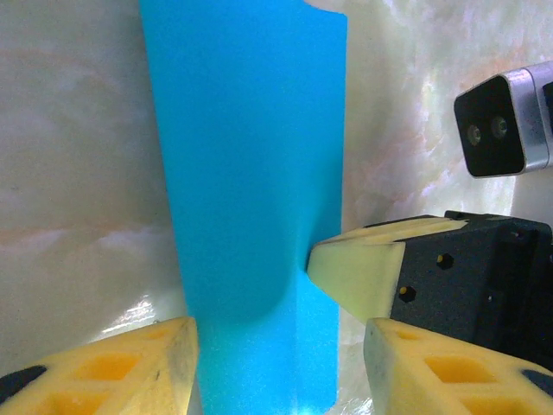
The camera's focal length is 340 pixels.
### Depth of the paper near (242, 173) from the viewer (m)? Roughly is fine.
I'd say 0.11 m.

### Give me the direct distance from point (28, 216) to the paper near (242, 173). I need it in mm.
60 mm or so.

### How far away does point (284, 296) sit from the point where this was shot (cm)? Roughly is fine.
It's roughly 14 cm from the lens.

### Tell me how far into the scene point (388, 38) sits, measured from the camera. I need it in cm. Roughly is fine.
About 15 cm.

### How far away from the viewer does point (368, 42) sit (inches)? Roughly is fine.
Roughly 6 in.

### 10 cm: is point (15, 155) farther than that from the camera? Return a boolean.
False

